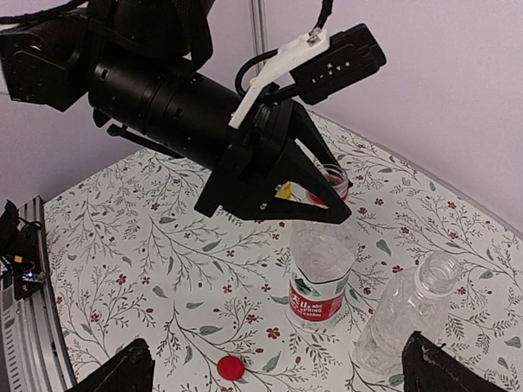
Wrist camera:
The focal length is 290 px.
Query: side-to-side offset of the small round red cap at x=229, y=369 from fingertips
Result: Roughly 2.0 in left for the small round red cap at x=229, y=369.
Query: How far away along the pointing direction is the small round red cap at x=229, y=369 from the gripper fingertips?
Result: Around 5.4 in to go.
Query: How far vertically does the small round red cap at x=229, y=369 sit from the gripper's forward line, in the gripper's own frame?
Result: Offset is 8.8 in down.
